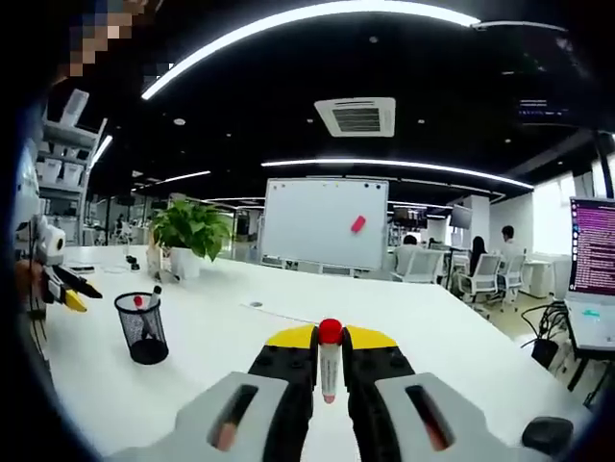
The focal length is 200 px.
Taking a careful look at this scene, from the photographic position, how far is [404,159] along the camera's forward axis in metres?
3.751

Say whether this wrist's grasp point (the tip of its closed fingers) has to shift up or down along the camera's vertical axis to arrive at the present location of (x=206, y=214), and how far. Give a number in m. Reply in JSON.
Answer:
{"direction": "up", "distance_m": 0.141}

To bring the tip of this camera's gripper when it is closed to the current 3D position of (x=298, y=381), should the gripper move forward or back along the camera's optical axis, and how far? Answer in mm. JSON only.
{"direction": "back", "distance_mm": 69}

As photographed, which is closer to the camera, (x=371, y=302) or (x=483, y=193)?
(x=371, y=302)

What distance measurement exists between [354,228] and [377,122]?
6.337 ft

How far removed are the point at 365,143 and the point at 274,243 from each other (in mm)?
2839

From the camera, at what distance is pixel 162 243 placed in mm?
685

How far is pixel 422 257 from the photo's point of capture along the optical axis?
7.396 feet

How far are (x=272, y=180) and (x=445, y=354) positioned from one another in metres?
1.558

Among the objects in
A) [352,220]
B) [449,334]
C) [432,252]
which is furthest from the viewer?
[432,252]

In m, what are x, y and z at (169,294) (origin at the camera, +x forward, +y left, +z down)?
(0.505, 0.501, 0.195)

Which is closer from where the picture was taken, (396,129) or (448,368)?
(448,368)

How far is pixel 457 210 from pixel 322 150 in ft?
9.346

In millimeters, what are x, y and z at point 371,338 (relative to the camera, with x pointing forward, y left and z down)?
(90, -24, 52)

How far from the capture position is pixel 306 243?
1450mm

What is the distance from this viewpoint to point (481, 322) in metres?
0.418

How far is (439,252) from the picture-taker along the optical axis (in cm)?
230.3

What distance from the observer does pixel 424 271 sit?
7.541ft

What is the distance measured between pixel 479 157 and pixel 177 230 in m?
4.577

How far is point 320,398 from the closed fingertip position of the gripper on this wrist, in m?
0.192

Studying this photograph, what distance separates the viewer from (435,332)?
16.24 inches

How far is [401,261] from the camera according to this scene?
2468mm

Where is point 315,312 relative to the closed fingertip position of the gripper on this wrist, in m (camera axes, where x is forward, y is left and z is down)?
(0.435, 0.030, 0.172)

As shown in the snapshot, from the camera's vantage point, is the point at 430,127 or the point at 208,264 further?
the point at 430,127

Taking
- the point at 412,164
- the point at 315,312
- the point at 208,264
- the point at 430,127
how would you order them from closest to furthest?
the point at 315,312 < the point at 208,264 < the point at 430,127 < the point at 412,164

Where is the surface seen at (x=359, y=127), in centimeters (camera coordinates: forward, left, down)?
(263.2, -54.8, -155.8)

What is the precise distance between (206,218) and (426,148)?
12.283 feet
